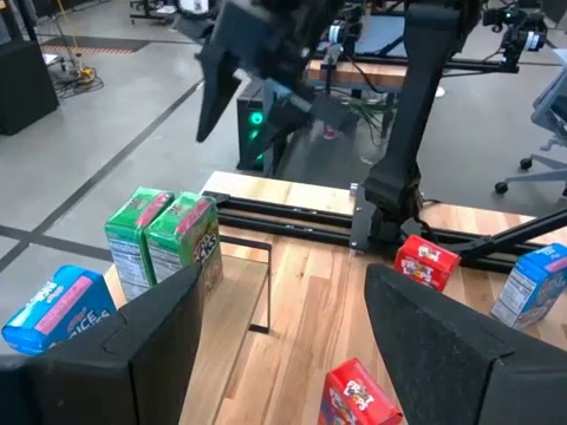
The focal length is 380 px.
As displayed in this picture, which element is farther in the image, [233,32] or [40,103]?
[40,103]

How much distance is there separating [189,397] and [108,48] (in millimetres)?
5365

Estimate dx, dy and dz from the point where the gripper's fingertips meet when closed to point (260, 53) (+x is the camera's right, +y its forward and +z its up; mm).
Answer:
(-19, 163, 133)

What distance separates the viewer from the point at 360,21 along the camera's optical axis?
1561 millimetres

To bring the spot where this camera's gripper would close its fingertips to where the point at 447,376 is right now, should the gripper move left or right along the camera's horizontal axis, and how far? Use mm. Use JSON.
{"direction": "right", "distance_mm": 28}

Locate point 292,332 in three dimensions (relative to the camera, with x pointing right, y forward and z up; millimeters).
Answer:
(12, 586, -184)

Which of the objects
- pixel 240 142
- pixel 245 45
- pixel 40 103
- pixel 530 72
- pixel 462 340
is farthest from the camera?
pixel 530 72

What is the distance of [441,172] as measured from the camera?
250.0cm

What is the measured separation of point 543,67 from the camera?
13.604ft

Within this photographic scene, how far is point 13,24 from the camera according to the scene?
311.5cm

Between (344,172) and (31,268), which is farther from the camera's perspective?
(344,172)

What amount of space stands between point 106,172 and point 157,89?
59.21 inches

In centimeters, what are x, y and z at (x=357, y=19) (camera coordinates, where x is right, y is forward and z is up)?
(28.2, 150.2, 74.7)

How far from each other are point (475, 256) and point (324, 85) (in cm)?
110.7

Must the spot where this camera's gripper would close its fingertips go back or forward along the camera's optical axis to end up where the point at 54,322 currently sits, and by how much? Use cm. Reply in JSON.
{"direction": "forward", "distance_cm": 16.0}

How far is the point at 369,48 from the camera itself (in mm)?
1736

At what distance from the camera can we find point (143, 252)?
371mm

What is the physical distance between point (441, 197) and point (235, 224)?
182.0cm

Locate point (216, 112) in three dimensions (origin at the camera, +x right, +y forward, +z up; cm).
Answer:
(-6.4, 36.2, 9.5)

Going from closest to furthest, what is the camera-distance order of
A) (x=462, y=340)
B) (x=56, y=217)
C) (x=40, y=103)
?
(x=462, y=340) < (x=56, y=217) < (x=40, y=103)

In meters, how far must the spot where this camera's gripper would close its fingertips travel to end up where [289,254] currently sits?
0.612

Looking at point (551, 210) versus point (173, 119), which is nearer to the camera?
point (551, 210)

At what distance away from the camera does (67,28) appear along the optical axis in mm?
5137

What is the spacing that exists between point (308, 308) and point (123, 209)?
356 mm

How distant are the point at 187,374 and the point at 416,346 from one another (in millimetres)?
51

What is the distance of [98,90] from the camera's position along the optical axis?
11.894ft

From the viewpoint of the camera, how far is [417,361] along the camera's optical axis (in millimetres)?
81
